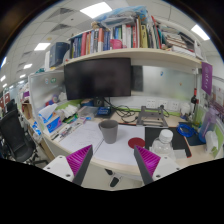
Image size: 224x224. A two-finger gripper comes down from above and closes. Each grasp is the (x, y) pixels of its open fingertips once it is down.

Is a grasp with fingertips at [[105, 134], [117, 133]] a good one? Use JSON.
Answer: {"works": false, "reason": "finger_hits_object"}

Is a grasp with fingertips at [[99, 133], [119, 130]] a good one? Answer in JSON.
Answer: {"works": true}

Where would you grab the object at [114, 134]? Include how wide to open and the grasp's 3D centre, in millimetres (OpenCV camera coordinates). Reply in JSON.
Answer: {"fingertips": [[100, 134], [119, 131]], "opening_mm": 88, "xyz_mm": [-11, 95, 383]}

